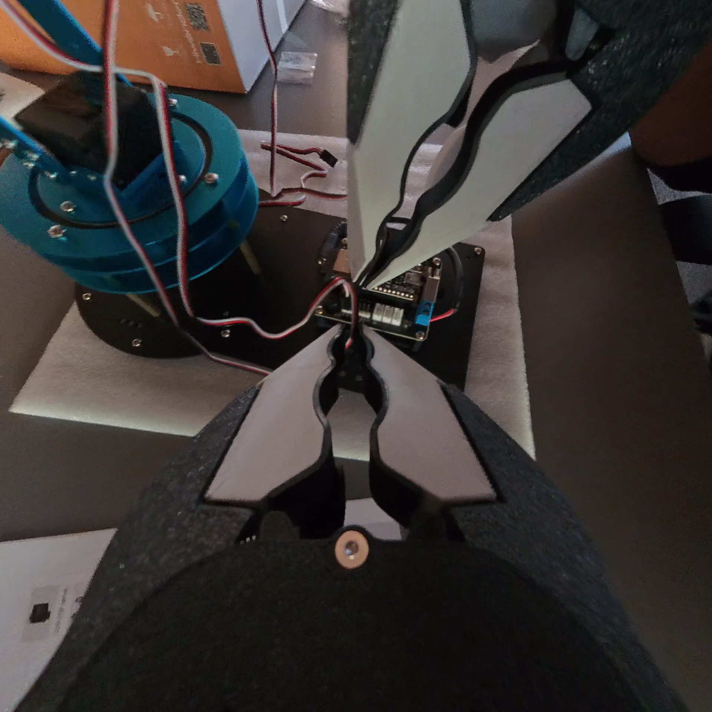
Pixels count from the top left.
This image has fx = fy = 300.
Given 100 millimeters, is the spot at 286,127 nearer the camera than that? no
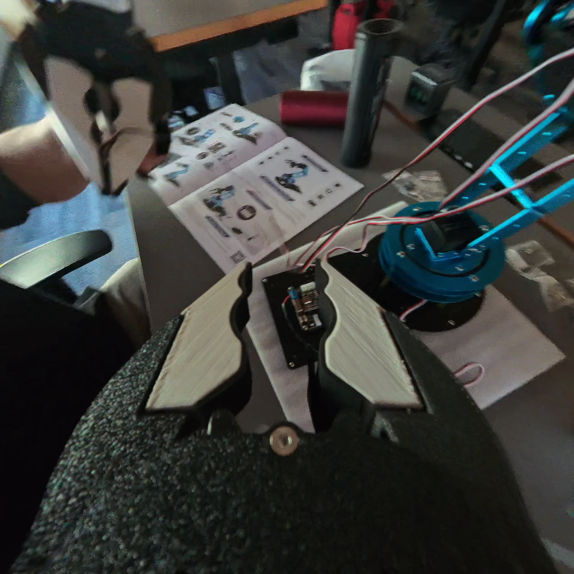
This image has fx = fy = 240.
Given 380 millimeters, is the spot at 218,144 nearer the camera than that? no
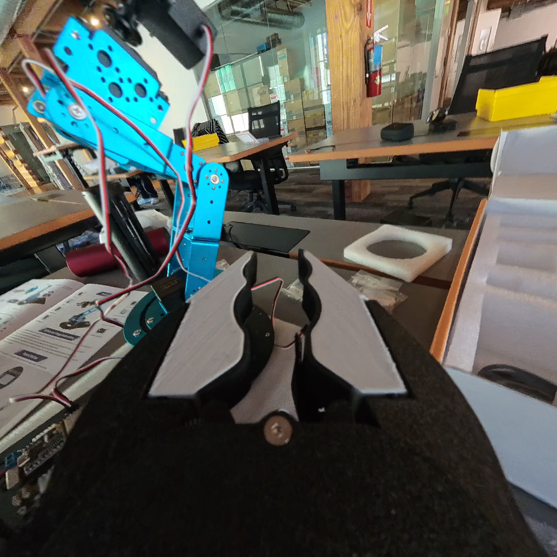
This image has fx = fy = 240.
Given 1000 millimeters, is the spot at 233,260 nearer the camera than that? yes
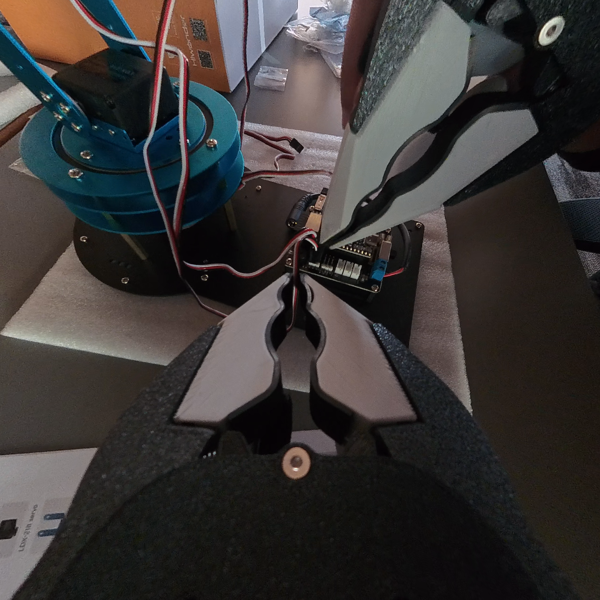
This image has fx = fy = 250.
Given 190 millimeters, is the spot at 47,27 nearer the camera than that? no
